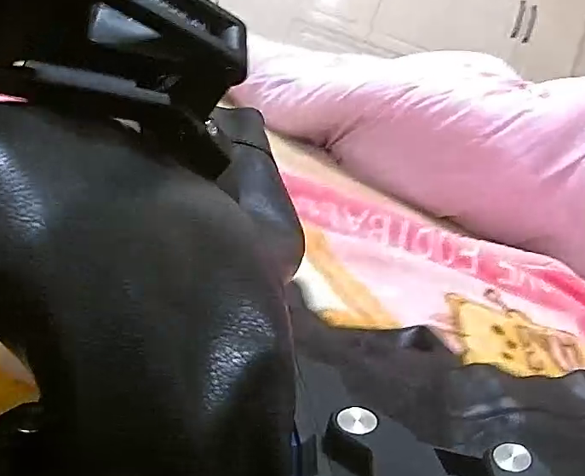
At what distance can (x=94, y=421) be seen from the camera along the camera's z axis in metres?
0.07

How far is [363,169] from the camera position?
0.94 m

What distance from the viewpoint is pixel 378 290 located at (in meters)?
0.50

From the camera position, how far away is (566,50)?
2.53m

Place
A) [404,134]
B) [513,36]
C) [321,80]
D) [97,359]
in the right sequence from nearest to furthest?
1. [97,359]
2. [404,134]
3. [321,80]
4. [513,36]

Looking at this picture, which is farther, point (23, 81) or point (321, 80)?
point (321, 80)

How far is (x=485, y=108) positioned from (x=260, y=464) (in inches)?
32.02

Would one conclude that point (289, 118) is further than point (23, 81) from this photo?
Yes

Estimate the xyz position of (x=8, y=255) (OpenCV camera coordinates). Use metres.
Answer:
(-0.035, 0.003, 0.058)

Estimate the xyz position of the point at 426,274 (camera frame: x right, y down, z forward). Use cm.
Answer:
(15.0, 4.2, 56.9)

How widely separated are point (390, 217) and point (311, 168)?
0.27 meters

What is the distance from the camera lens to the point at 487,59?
0.93 metres

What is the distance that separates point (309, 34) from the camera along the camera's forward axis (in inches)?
100.10

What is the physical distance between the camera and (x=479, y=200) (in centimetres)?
81.3

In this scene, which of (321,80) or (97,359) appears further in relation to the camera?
(321,80)

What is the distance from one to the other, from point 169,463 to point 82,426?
0.01 meters

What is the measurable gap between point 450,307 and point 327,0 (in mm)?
2328

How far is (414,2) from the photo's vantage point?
2.47m

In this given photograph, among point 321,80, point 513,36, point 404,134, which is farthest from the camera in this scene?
point 513,36

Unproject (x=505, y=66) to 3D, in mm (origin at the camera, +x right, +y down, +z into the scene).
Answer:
(429, -318, 928)

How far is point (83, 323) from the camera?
2.48 inches

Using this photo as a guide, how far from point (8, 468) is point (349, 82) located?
908mm

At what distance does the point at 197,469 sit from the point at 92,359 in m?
0.02
